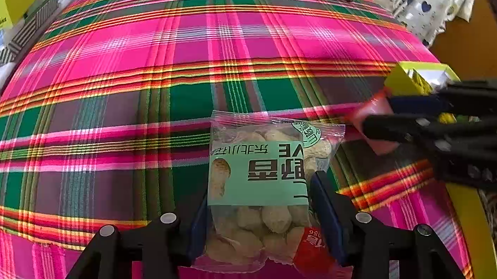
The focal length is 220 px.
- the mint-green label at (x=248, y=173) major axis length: 43 mm
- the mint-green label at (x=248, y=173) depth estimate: 94 mm
